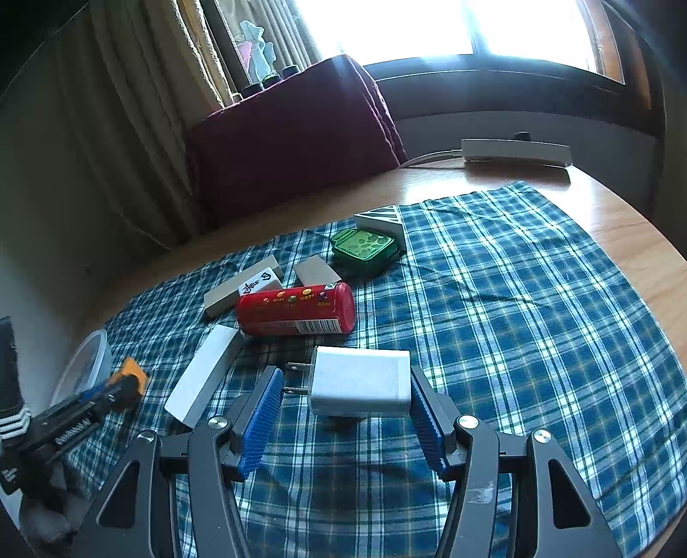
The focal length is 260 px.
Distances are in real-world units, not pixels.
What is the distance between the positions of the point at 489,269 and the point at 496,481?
172 mm

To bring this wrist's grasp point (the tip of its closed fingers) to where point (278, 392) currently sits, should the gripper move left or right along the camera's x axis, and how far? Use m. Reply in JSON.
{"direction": "left", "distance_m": 0.031}

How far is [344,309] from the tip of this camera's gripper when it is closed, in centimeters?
5.3

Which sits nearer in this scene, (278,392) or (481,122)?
(278,392)

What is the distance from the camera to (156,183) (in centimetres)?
56.8

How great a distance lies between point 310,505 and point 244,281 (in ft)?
0.691

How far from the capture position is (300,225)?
0.348 metres

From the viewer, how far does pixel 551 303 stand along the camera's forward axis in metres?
0.145

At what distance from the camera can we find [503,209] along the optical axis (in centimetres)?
24.1

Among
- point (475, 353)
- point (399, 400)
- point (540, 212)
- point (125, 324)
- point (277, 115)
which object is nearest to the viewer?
point (399, 400)

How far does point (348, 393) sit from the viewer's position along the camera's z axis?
101 mm

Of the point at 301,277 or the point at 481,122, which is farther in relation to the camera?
the point at 481,122

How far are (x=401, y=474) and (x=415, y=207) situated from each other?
273 millimetres

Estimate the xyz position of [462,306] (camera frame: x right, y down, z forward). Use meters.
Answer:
(0.082, 0.005, 0.171)

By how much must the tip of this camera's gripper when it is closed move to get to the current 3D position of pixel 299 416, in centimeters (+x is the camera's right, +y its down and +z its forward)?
(-2.9, 3.5, 2.0)

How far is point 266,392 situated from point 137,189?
833 mm

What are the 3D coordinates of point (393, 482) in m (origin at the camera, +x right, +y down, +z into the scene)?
(0.024, 0.090, 0.106)

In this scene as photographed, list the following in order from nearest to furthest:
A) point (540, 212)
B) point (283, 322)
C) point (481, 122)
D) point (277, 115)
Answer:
1. point (283, 322)
2. point (540, 212)
3. point (277, 115)
4. point (481, 122)

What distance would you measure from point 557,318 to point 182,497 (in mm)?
287

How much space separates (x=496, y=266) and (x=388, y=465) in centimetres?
16.5

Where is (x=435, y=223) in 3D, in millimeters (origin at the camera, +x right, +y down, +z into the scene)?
(94, -80, 255)

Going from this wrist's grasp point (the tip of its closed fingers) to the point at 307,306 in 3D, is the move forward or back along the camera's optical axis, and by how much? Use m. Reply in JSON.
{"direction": "forward", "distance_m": 0.047}

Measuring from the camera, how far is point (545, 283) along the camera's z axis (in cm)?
15.8

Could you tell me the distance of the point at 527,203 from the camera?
0.771 ft

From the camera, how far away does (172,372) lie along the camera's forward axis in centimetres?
21.0

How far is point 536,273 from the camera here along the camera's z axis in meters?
0.167

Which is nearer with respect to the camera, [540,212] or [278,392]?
[278,392]
